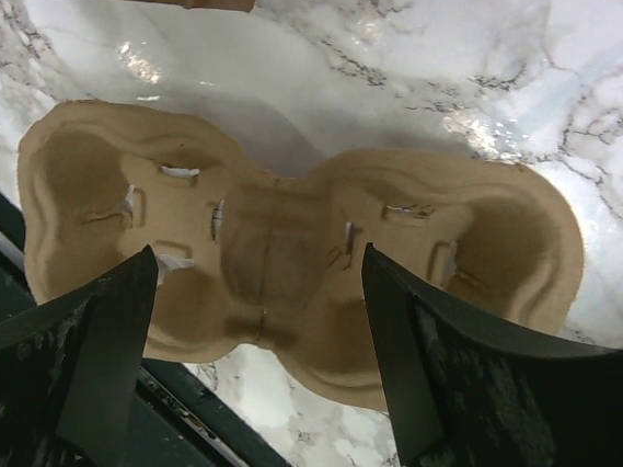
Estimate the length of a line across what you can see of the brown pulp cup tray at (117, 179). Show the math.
True span: about 20.8 cm
Opposite edges: (26, 221), (568, 305)
Span in pixels = sqrt((568 - 26)^2 + (305 - 221)^2) = 548 px
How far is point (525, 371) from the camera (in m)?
0.05
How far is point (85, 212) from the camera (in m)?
0.19
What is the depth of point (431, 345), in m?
0.09
